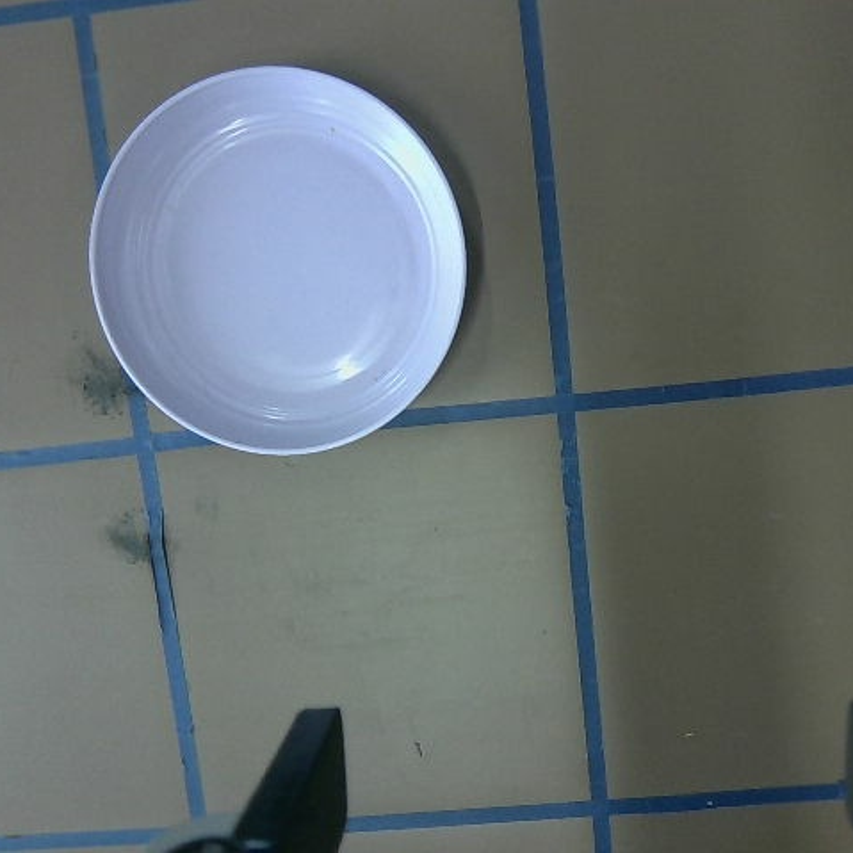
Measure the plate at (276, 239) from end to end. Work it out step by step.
Actual size ≈ 19.9 cm
Edge pixels: (276, 68), (276, 453)
Size in the image = 453 - 68 = 385 px
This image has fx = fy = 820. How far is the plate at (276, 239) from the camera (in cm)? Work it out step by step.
Distance from the camera = focal length * actual size / size in the image = 820 * 19.9 / 385 = 42.4 cm
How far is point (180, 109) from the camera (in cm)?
42.5
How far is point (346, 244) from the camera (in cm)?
45.0
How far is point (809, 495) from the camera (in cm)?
45.8
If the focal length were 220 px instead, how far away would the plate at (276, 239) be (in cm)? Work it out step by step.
Distance from the camera = focal length * actual size / size in the image = 220 * 19.9 / 385 = 11.4 cm
